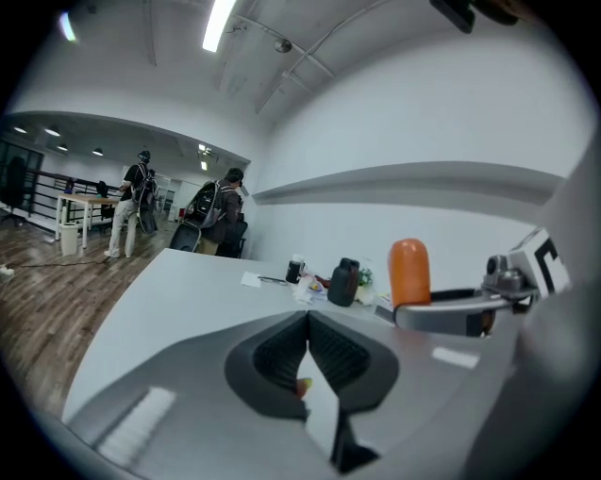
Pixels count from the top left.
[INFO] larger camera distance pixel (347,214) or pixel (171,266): Pixel (347,214).
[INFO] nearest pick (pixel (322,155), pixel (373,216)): Pixel (373,216).
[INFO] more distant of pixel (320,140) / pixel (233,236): Pixel (233,236).
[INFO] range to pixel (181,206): 3614mm.
